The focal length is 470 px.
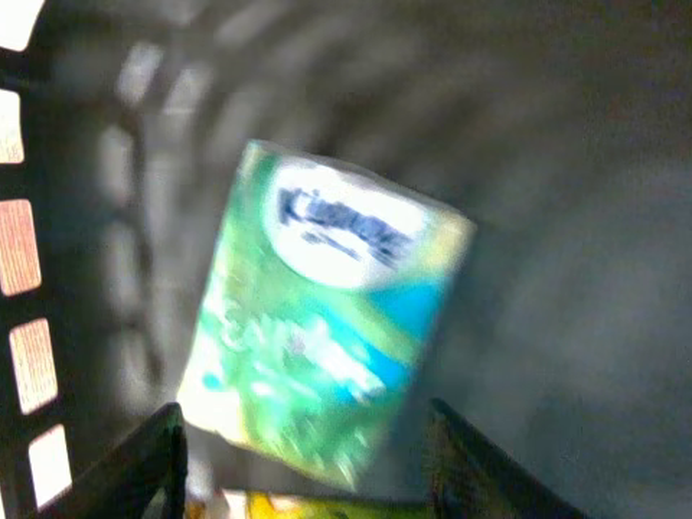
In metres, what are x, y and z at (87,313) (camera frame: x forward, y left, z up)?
(0.142, 0.082, -0.017)

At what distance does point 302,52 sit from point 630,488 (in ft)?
0.49

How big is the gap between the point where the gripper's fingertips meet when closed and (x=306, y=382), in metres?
0.02

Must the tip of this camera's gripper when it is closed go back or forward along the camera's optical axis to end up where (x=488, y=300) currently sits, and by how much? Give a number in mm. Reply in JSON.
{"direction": "forward", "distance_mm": 36}

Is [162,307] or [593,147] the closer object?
[593,147]

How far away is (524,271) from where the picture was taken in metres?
0.13

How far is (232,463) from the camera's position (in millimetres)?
152

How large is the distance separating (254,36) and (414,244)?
0.07 m

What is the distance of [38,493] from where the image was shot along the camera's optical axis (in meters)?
0.13

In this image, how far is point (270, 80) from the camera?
0.421ft

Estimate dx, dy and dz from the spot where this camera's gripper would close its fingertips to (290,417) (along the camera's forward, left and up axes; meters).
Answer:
(0.020, 0.005, -0.005)

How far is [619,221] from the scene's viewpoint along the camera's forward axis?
0.401 feet

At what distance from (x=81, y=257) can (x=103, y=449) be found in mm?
66

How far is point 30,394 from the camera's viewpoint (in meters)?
0.13

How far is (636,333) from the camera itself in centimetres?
12.6

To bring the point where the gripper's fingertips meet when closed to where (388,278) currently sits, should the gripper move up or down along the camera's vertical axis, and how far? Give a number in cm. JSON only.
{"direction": "up", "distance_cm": 3.0}

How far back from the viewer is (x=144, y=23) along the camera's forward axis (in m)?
0.13

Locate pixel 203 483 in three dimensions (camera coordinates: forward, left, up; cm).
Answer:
(15.4, 4.8, -7.6)

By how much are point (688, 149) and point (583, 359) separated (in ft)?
0.19

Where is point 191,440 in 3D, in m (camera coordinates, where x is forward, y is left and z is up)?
(0.154, 0.052, -0.061)

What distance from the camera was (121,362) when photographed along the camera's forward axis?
0.15 metres

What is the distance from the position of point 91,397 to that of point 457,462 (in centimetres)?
12.5

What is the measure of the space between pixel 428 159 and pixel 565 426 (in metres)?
0.08

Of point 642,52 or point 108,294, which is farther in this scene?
point 108,294

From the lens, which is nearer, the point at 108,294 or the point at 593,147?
the point at 593,147
